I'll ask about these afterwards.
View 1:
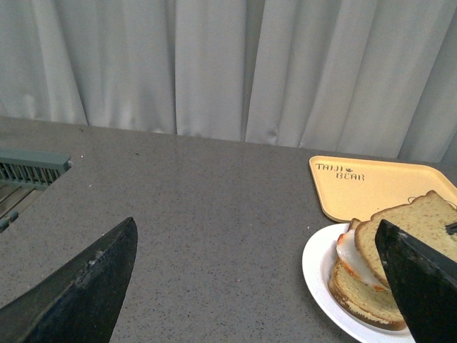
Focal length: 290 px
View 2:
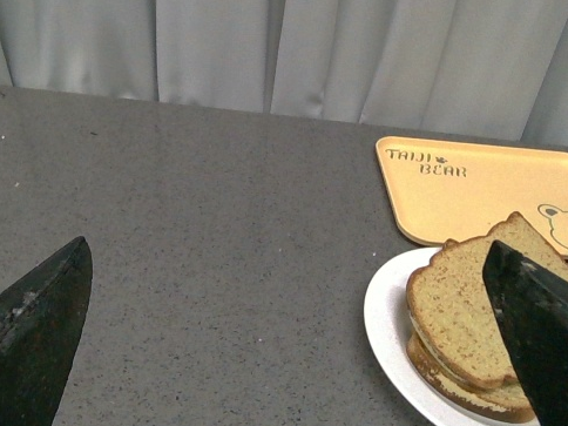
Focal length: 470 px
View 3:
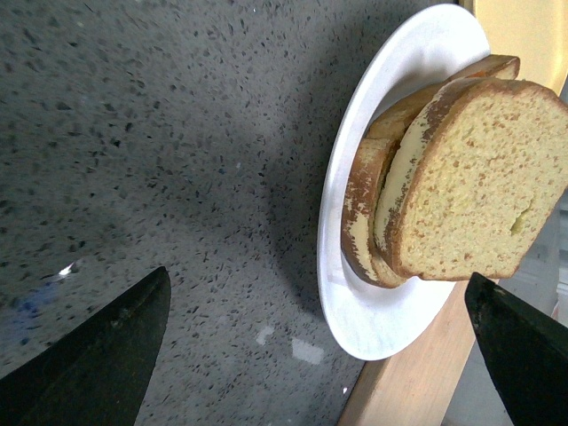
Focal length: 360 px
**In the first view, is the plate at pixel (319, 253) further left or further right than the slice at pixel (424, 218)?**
left

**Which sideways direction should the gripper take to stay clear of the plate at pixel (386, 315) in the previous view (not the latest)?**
left

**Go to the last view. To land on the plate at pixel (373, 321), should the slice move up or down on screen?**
down

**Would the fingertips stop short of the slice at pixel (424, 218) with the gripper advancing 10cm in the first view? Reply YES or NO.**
YES.

